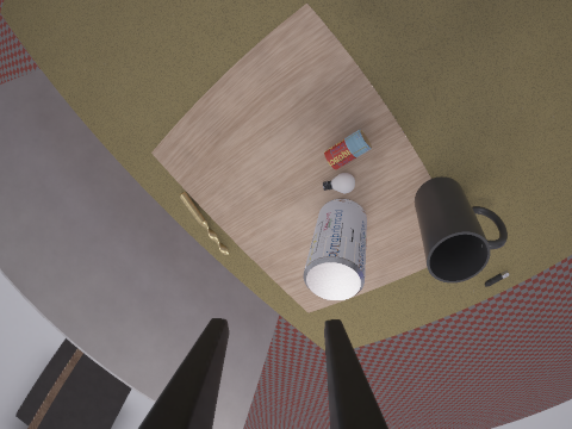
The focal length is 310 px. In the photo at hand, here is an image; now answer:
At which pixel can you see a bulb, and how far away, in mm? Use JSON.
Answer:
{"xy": [341, 184], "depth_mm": 357}

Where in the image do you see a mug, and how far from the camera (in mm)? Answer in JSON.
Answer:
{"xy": [448, 221], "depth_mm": 273}

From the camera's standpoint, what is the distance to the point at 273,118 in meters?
0.36

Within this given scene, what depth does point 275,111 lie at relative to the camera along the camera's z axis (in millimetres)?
350

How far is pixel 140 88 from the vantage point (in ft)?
1.22

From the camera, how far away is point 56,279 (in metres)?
0.48

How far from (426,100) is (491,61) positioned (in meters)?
0.09

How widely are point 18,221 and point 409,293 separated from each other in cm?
76.1

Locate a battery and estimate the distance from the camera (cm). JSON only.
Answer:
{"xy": [347, 149], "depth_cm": 33.0}

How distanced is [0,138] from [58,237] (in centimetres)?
28.9

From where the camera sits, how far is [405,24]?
26.1 centimetres

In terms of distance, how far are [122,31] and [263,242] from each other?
1.244ft

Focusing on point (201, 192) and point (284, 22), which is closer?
point (284, 22)

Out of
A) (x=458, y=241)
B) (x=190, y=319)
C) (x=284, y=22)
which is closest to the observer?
(x=284, y=22)

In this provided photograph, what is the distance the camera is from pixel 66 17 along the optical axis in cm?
32.1

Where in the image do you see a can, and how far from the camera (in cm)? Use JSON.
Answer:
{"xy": [337, 252], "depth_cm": 30.5}

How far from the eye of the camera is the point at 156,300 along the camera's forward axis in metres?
0.64

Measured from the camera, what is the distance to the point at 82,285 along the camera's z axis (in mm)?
522

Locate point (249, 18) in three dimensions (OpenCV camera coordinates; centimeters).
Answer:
(-4.2, -22.0, 29.4)

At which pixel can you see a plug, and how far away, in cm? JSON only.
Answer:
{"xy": [496, 279], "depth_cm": 39.9}

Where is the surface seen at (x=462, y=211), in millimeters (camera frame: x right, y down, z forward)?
(182, -3, 279)

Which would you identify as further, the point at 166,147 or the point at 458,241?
the point at 166,147
